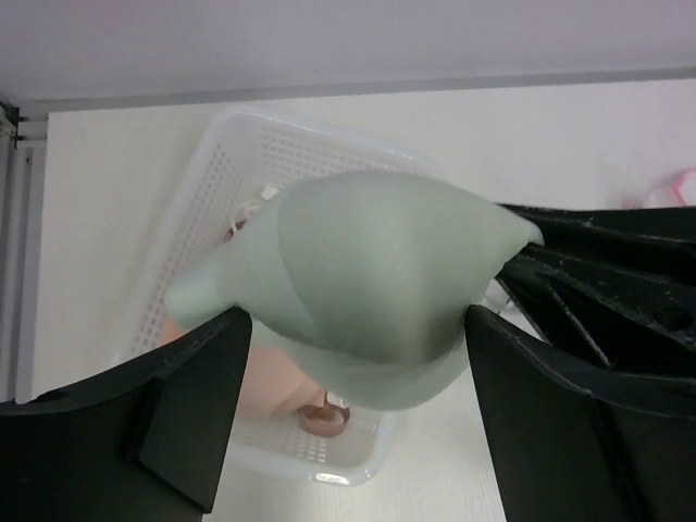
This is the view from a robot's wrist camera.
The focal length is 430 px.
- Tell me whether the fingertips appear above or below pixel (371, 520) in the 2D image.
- In the 2D image, the fingertips are above pixel (371, 520).
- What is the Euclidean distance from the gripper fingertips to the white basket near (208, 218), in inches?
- Looks like 14.6in.
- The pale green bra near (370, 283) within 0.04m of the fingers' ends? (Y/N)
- Y.
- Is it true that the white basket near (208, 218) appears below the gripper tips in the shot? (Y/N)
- N.
